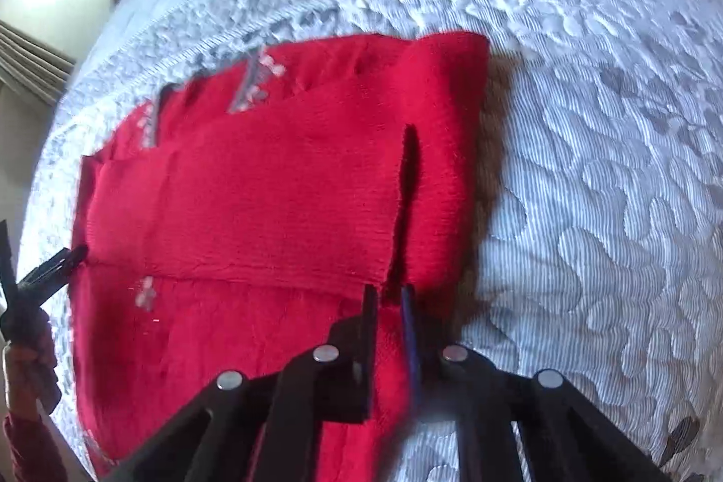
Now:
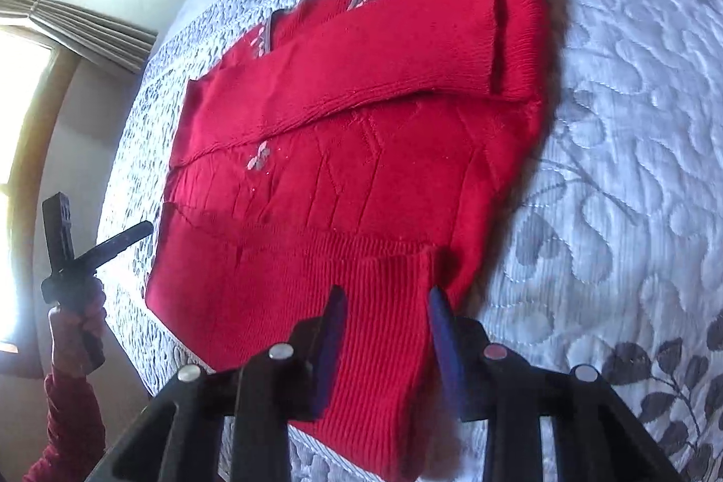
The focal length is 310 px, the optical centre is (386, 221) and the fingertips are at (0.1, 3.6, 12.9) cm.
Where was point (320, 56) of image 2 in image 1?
[197, 180]
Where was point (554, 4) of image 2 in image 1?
[486, 160]
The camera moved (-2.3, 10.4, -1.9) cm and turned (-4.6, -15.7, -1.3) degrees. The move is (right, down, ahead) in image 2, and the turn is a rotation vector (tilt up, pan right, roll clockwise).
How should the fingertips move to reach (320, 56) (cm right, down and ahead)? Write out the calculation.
Same point in image 1: (197, 180)
Lens distortion: too large to triangulate
Depth by eye ≈ 25.5 cm
Right of the camera ≈ -6.2 cm
Down from the camera ≈ -15.4 cm
Offset = (right, down, depth) − fingertips = (-6.2, -15.4, 25.5) − (0.1, 3.6, 12.9) = (-6.3, -19.0, 12.6) cm
Is that point where the fingertips would close? no
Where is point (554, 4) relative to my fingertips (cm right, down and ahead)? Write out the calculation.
Same point in image 1: (486, 160)
Lens distortion: too large to triangulate
Depth by eye ≈ 14.5 cm
Right of the camera ≈ 11.1 cm
Down from the camera ≈ -14.4 cm
Offset = (right, down, depth) − fingertips = (11.1, -14.4, 14.5) − (0.1, 3.6, 12.9) = (11.0, -18.0, 1.6) cm
Is that point where the fingertips would close? no
